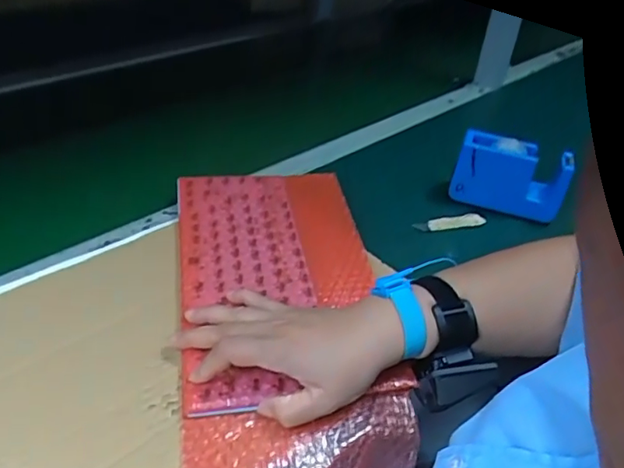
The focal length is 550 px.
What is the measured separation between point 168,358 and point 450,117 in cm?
67.1

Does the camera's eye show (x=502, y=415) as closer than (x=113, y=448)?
Yes

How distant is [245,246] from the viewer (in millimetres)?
560

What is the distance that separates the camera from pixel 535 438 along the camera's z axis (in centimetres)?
28.9

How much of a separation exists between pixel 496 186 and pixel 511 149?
4.7 centimetres

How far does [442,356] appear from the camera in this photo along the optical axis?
45.4cm

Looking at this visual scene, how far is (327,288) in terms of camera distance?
1.725 feet

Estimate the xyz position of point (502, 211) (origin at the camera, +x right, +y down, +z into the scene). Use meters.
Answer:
(0.235, -0.028, 0.683)

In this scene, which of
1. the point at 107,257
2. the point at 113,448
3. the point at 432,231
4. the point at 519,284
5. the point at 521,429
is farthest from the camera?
the point at 432,231

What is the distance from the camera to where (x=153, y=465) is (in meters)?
0.384

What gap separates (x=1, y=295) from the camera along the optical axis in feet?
1.638

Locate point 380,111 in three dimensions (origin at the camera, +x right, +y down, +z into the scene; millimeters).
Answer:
(199, -358, 1613)

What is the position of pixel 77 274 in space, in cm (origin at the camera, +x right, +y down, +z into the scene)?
(-23.4, 4.0, 55.1)

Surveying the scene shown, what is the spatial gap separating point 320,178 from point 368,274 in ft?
0.570

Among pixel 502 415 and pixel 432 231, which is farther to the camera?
pixel 432 231

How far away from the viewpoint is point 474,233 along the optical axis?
0.653m

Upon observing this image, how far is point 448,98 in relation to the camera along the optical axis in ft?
3.157

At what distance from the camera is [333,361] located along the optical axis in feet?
1.347

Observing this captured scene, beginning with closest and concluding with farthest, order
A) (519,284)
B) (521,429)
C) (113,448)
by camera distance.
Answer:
1. (521,429)
2. (113,448)
3. (519,284)

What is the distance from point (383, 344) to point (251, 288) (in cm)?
14.5

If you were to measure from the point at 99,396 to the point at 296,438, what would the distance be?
6.05 inches

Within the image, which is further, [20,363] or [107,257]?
[107,257]

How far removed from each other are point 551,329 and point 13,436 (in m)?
0.429
